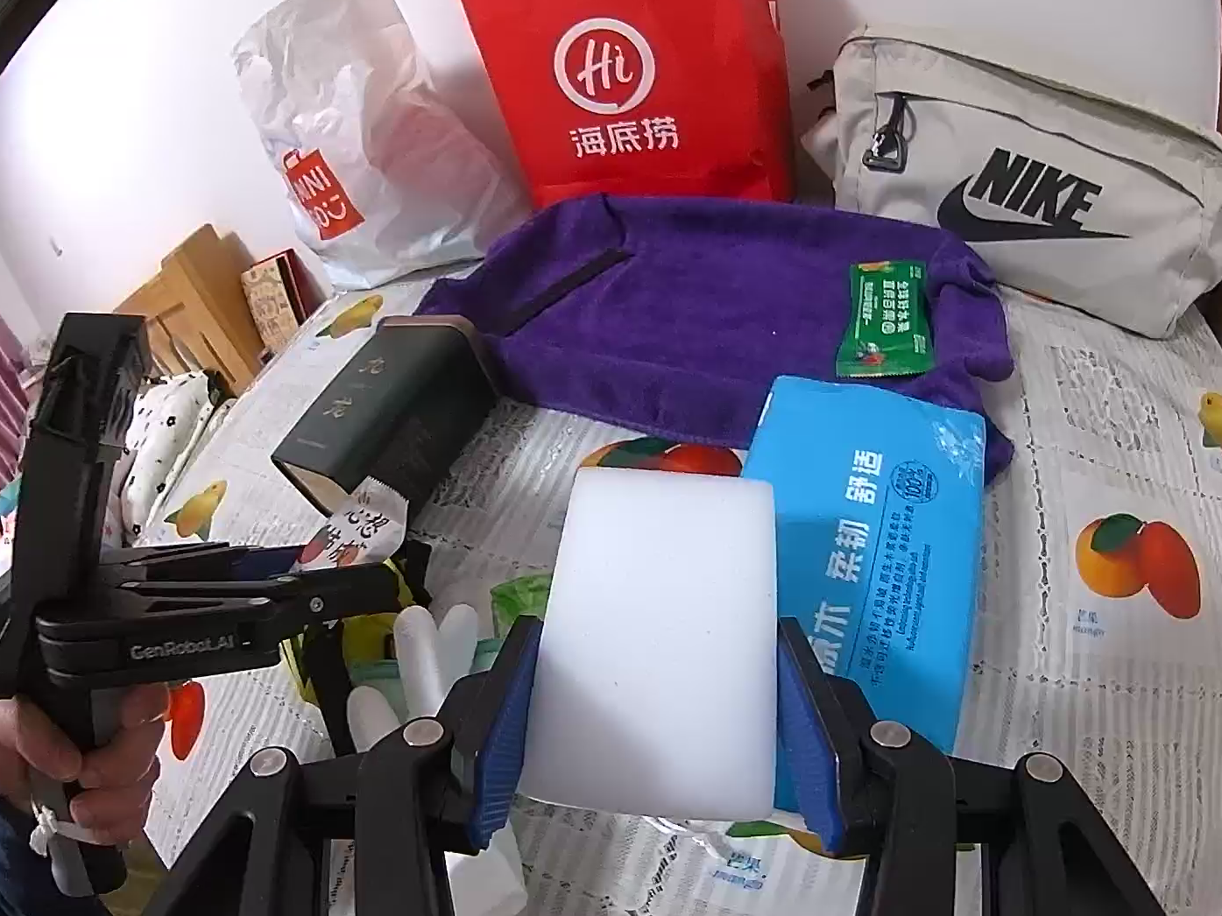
Q1. If they were exactly equal in size, which would fill less of the frame: the blue tissue pack or the white sponge block at [653, 713]?
A1. The blue tissue pack.

Q2. Which word wrongly describes where the blue tissue pack is relative to the white sponge block at [653, 713], right or left?
A2. Left.

Q3. Tallying items from right to left across the image, does the Nike pouch get tallied before the white sponge block at [653, 713]?
A3. Yes.

Q4. Scanning upward from the bottom edge of the image, which of the Nike pouch or the blue tissue pack do you hit first?
A4. The blue tissue pack.

